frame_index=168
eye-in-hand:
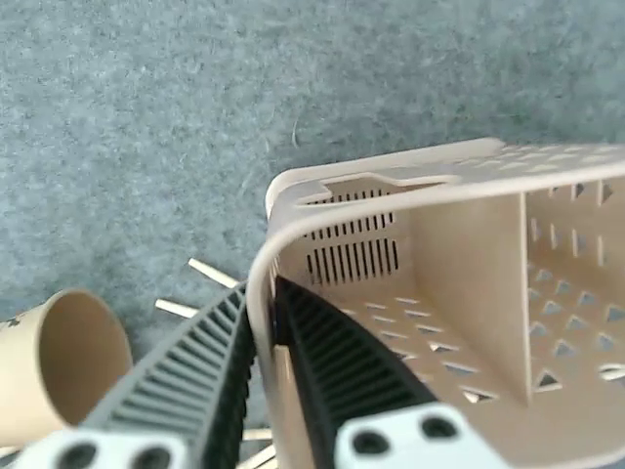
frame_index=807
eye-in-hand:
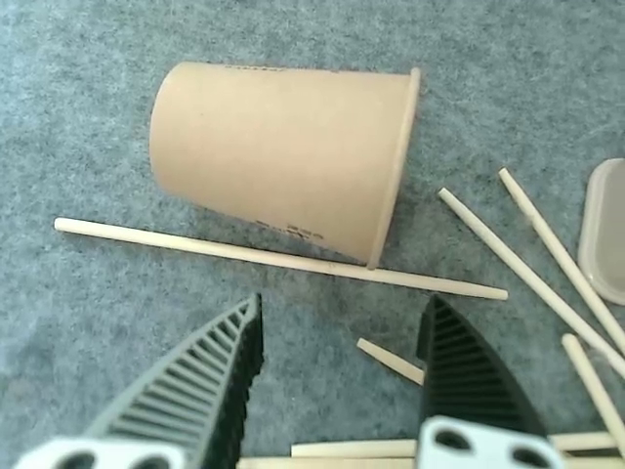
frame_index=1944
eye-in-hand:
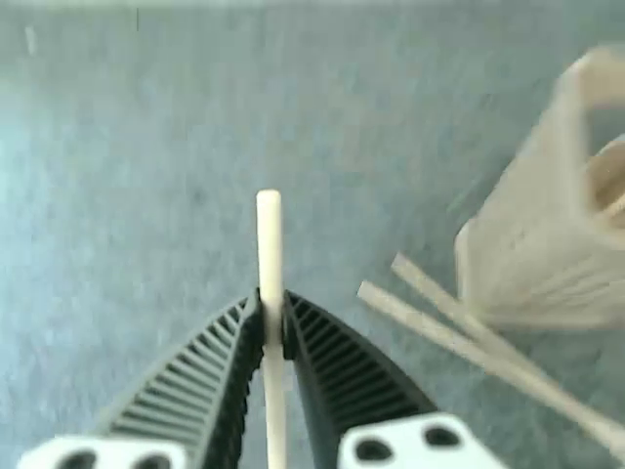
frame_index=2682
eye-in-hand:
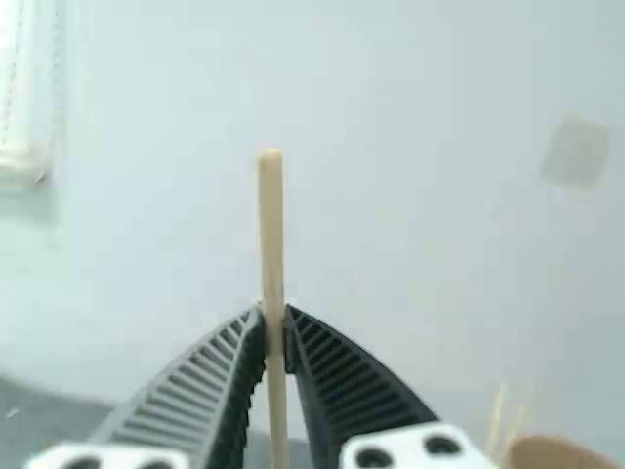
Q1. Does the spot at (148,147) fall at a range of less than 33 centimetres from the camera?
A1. no

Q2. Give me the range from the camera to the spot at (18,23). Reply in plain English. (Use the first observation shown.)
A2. The z-distance from the camera to the spot at (18,23) is 26.5 centimetres.

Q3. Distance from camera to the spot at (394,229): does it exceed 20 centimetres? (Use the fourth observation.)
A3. yes

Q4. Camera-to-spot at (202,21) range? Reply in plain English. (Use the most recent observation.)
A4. The spot at (202,21) has a depth from the camera of 47.8 centimetres.

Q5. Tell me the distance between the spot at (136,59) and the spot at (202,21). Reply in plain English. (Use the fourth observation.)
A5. The spot at (202,21) lies at a distance from the spot at (136,59) of about 9.1 centimetres.

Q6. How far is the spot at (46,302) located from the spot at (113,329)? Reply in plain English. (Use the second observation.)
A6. A straight line from the spot at (46,302) to the spot at (113,329) would be 2.9 centimetres long.

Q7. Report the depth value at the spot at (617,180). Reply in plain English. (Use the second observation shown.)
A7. The distance between the lens and the spot at (617,180) is 18.2 centimetres.

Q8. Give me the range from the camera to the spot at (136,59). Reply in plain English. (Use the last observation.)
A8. The camera depth at the spot at (136,59) is 50.2 centimetres.

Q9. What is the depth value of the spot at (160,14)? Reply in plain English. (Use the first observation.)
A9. Seen from the camera, the spot at (160,14) lies at a depth of 26.3 centimetres.

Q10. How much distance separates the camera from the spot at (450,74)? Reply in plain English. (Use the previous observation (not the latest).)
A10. The spot at (450,74) appears at a camera distance of 35.3 centimetres.

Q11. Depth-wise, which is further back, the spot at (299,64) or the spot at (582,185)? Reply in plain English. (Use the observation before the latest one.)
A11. Ranking the spot at (299,64) and the spot at (582,185) by depth, the farther comes out as the spot at (299,64).

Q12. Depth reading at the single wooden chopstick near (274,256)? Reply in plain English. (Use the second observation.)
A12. The single wooden chopstick near (274,256) appears at a camera distance of 17.9 centimetres.

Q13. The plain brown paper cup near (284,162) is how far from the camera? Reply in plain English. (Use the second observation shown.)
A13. The plain brown paper cup near (284,162) sits 13.1 centimetres from the camera.

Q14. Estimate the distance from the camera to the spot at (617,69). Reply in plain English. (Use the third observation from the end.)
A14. The z-distance from the camera to the spot at (617,69) is 20.5 centimetres.

